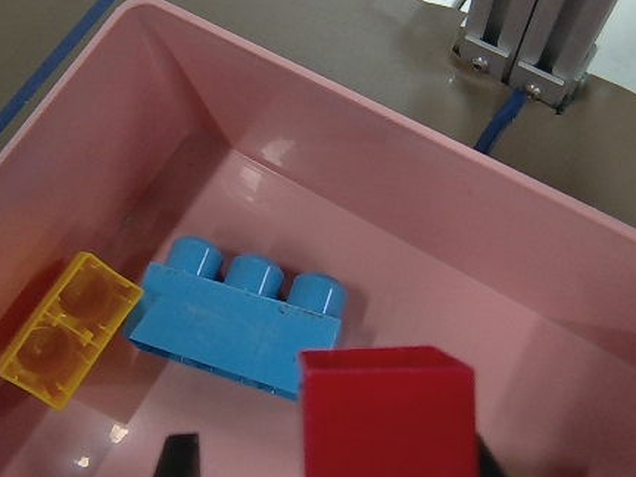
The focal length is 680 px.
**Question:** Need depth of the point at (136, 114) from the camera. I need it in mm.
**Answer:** approx. 330 millimeters

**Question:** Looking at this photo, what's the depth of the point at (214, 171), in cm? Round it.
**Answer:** approx. 37 centimeters

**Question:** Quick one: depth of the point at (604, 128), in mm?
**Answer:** approx. 369 millimeters

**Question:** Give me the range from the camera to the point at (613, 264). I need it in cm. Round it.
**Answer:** approx. 26 centimeters

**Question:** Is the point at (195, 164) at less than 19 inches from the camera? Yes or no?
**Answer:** yes

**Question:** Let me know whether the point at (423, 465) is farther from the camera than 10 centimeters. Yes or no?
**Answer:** yes

